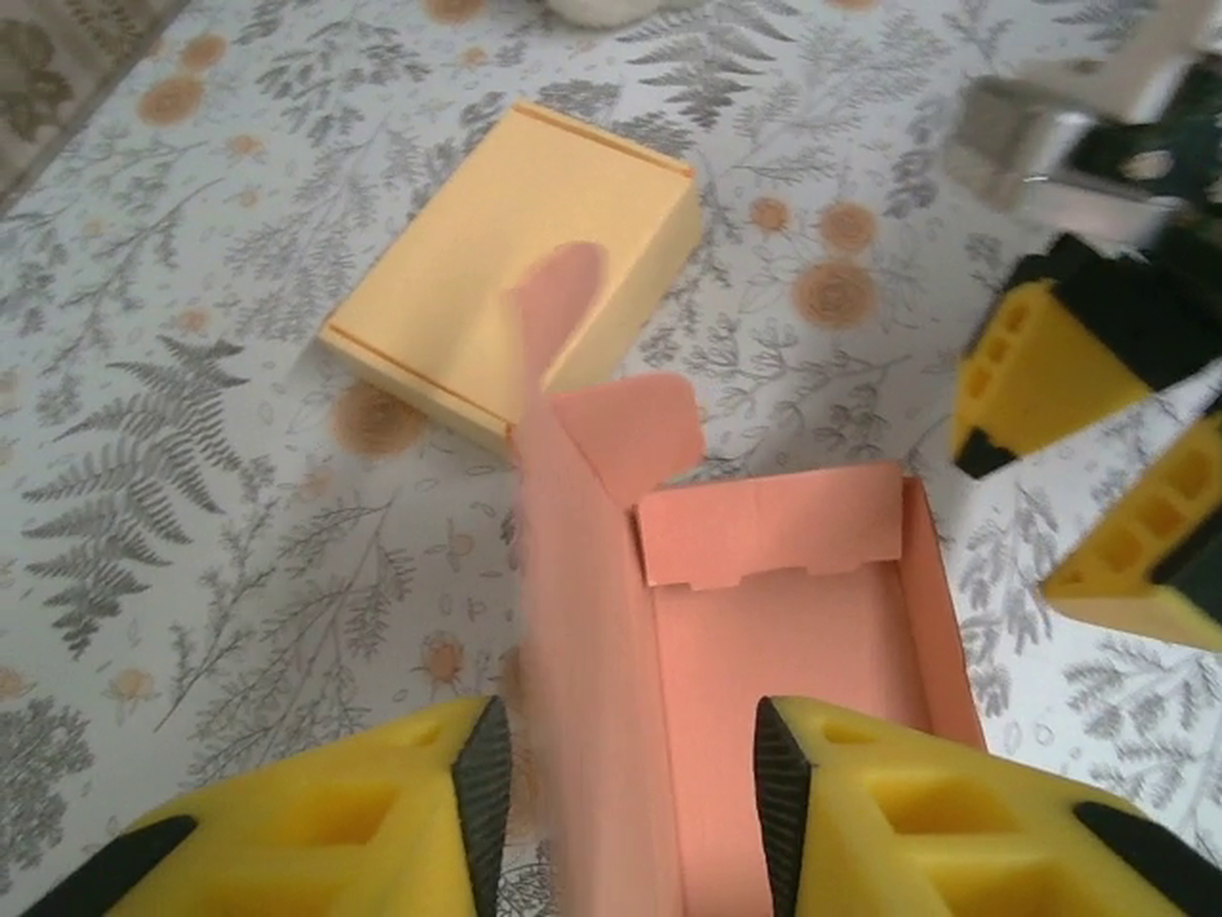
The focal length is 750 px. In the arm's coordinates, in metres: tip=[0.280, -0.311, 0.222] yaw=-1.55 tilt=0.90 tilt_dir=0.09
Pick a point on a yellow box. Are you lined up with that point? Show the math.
Yellow box: at (426, 333)
Going straight down, the gripper lands at: (679, 782)
Error right in the picture ≈ -0.098 m
Error up in the picture ≈ 0.174 m
Picture right, in the arm's axes = (cos(yaw), sin(yaw)) = (cos(-1.55), sin(-1.55)) = (0.021, -1.000)
Picture up, in the arm's axes = (-sin(yaw), cos(yaw)) = (1.000, 0.021)
Move = error right × picture right + error up × picture up = -0.098 × (0.021, -1.000) + 0.174 × (1.000, 0.021) = (0.172, 0.102) m
Target = tip + move = (0.280, -0.311) + (0.172, 0.102) = (0.452, -0.209) m
Length of the move = √(0.172² + 0.102²) = 0.200 m
Lined up (within 0.02 m)? 0.200 ≥ 0.02, so no
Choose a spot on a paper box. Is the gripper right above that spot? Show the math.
Paper box: at (684, 602)
Going straight down, the gripper lands at: (679, 782)
Error right in the picture ≈ 0.004 m
Error up in the picture ≈ 0.067 m
Picture right, in the arm's axes = (cos(yaw), sin(yaw)) = (cos(-1.55), sin(-1.55)) = (0.021, -1.000)
Picture up, in the arm's axes = (-sin(yaw), cos(yaw)) = (1.000, 0.021)
Move = error right × picture right + error up × picture up = 0.004 × (0.021, -1.000) + 0.067 × (1.000, 0.021) = (0.067, -0.003) m
Target = tip + move = (0.280, -0.311) + (0.067, -0.003) = (0.347, -0.314) m
Length of the move = √(0.067² + (-0.003)²) = 0.067 m
Lined up (within 0.02 m)? 0.067 ≥ 0.02, so no
